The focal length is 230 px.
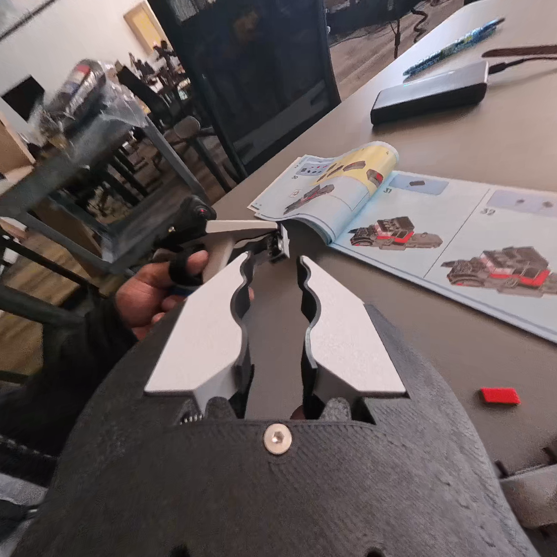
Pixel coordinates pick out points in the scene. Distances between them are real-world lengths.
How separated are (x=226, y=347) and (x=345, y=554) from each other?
0.170ft

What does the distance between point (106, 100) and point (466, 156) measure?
1593 mm

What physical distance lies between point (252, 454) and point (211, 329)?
1.67 inches

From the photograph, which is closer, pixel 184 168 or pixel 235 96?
pixel 235 96

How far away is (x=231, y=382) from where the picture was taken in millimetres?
70

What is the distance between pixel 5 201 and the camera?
1198 millimetres

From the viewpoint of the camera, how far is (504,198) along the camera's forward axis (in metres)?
0.207

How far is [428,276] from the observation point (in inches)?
7.81

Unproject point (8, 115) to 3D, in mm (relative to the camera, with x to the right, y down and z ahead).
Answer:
(-4979, -3008, 4315)

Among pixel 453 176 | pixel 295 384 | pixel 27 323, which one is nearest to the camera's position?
pixel 295 384

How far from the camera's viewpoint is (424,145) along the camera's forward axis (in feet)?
0.936

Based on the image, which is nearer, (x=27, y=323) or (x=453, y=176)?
(x=453, y=176)

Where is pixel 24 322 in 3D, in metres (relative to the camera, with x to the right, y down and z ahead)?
(-2.845, 0.492, 2.615)

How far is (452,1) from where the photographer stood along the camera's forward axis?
2451mm

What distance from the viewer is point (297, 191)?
338 millimetres

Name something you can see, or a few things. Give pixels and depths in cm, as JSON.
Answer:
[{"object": "assembly", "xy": [283, 245], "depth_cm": 18.5}, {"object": "black chair", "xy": [256, 75], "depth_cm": 71.6}, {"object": "cart", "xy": [90, 144], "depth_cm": 119.8}, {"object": "black power bank", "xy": [431, 96], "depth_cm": 29.6}, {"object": "open instruction booklet", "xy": [392, 217], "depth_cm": 24.7}, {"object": "pen", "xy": [452, 45], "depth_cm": 35.9}]

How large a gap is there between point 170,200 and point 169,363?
222.7 centimetres

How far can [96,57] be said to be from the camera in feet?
14.559
